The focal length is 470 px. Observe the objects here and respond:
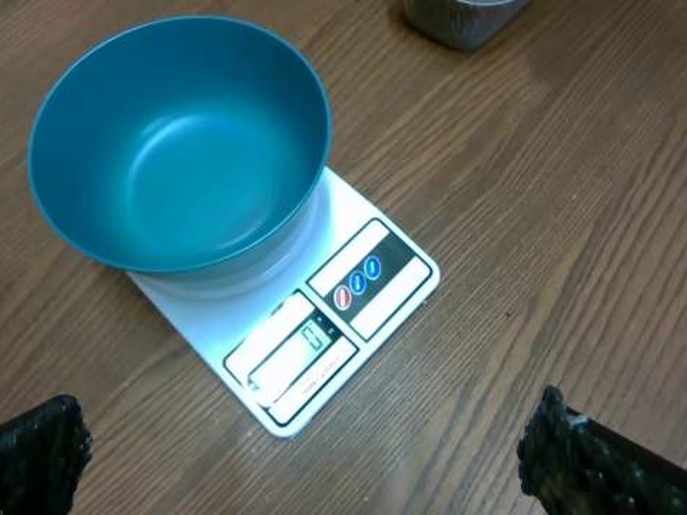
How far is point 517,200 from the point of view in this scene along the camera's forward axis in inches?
13.89

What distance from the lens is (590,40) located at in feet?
1.361

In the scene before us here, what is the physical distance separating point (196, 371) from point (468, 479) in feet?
0.595

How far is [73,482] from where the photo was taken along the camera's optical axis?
8.9 cm

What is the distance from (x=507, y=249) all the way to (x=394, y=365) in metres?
0.117

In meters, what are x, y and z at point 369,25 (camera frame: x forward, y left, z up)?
(0.418, -0.023, 0.208)

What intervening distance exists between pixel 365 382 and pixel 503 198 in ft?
0.561

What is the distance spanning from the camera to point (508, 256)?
33.5 centimetres

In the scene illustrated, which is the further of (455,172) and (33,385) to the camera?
(455,172)

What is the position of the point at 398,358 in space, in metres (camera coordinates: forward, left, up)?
(0.306, -0.035, -0.066)

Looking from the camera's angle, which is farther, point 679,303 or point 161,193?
point 679,303

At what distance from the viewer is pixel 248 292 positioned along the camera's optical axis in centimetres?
29.8

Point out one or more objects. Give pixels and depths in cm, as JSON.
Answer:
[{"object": "bright blue bowl", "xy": [181, 143], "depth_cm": 31.8}, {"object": "white scale", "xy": [387, 272], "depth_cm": 31.0}]

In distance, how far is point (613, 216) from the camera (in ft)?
1.148

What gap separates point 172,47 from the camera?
0.288m

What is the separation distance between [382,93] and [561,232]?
177 mm

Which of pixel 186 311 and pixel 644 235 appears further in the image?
pixel 644 235

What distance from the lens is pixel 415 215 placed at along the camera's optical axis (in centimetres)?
34.6
